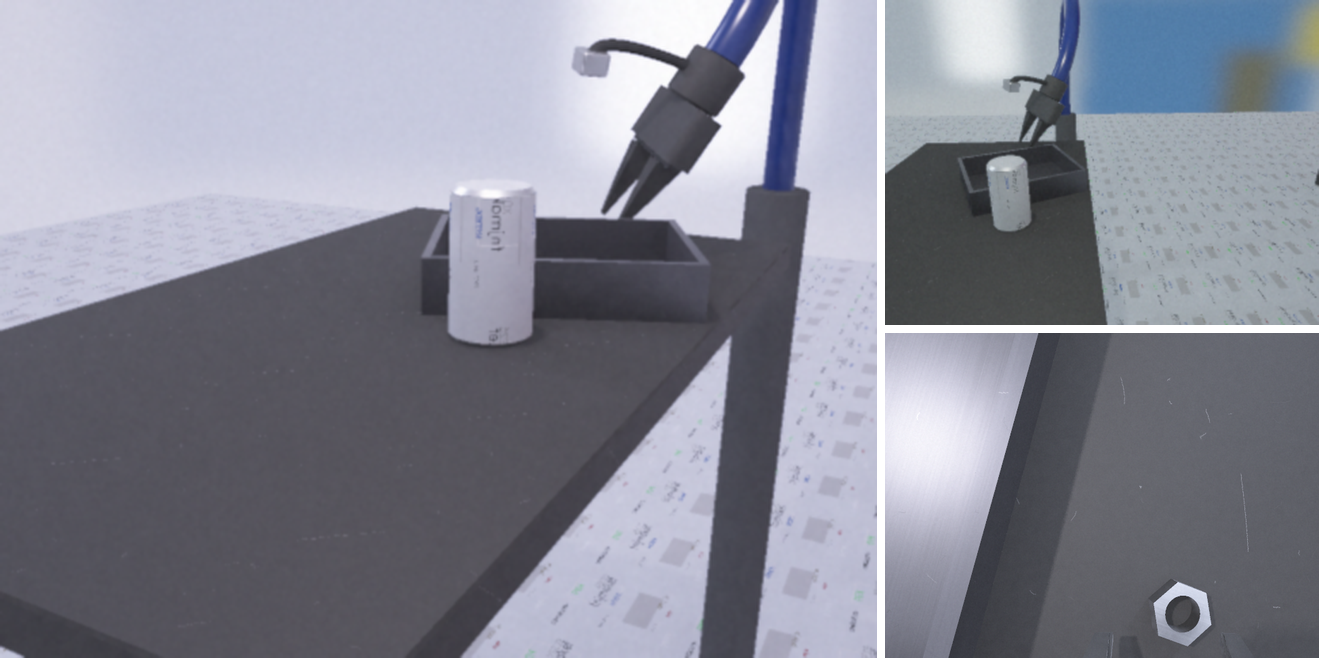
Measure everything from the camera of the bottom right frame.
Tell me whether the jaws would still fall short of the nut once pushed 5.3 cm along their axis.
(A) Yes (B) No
(B) No
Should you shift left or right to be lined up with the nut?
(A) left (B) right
(B) right
